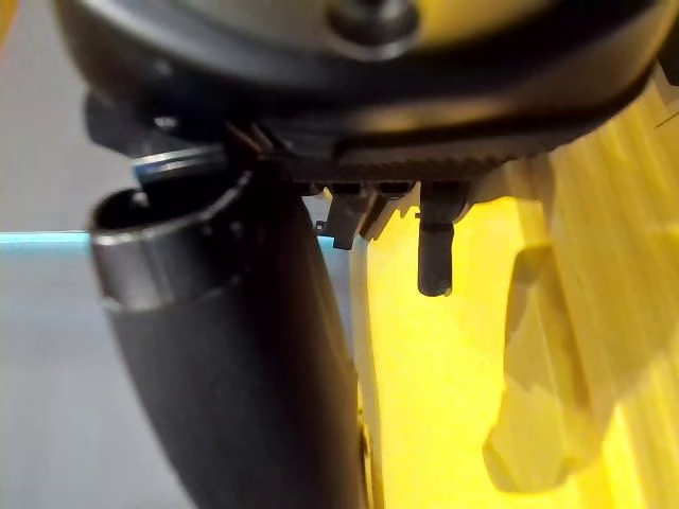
**Looking at this photo, what's the depth of the yellow shelf seen at (446, 403)?
[A] 164 mm [B] 346 mm**
A

**Looking at this photo, what's the depth of point (225, 448)?
[A] 17 mm [B] 25 mm [C] 54 mm [D] 37 mm**
C

**Looking at this photo, what's the depth of point (473, 279)?
[A] 64 mm [B] 31 mm [C] 270 mm [D] 132 mm**
D

**Looking at this photo, what's the depth of point (646, 163)?
[A] 88 mm [B] 154 mm**
A

**Looking at this photo, what's the depth of point (537, 311)?
[A] 199 mm [B] 101 mm [C] 280 mm [D] 142 mm**
B

